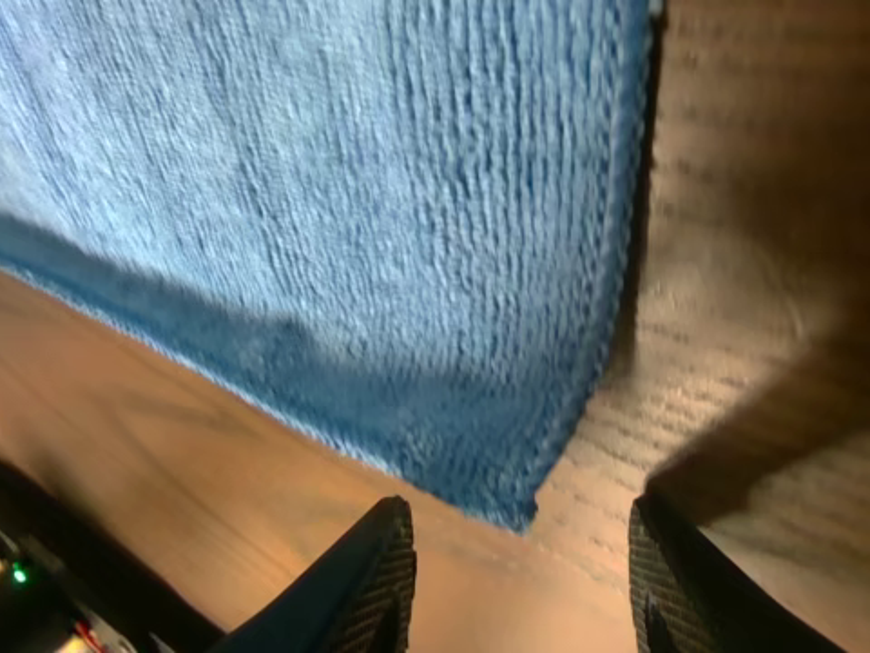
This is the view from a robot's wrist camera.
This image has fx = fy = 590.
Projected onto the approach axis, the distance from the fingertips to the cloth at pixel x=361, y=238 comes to 1.8 centimetres.
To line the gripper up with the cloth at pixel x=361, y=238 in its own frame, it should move 2.4 centimetres left and 4.5 centimetres up.
